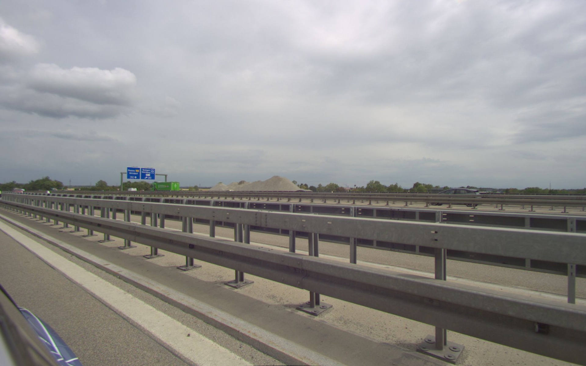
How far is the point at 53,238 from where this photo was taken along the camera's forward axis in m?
8.60

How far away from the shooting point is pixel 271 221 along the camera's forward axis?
13747mm

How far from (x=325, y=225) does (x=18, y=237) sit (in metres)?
10.1

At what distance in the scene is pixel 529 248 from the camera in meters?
7.28

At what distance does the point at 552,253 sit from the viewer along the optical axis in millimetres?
6710

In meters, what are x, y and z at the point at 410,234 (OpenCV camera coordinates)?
(3.83, 1.59, 9.56)

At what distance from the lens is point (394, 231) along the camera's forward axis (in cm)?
1019

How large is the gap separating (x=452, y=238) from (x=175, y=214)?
14.6 metres

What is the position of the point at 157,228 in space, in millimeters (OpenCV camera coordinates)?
(-4705, 1635, 10982)

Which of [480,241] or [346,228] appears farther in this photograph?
[346,228]

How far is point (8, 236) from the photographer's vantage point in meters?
9.73

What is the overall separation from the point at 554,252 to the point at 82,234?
1244 cm

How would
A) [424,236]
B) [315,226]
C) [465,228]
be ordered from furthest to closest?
1. [315,226]
2. [424,236]
3. [465,228]

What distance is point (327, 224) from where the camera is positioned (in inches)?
497

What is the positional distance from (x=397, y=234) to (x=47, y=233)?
431 inches

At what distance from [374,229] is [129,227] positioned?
29.2ft

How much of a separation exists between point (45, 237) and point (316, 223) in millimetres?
9078

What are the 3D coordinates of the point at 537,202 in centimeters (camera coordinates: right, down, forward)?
(1294, 104, 1582)

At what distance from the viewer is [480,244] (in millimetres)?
7837

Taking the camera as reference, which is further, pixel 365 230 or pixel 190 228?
pixel 190 228

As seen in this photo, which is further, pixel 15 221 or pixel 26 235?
pixel 15 221

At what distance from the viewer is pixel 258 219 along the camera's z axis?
14684mm

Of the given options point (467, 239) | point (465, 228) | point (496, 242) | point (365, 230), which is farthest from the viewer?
point (365, 230)
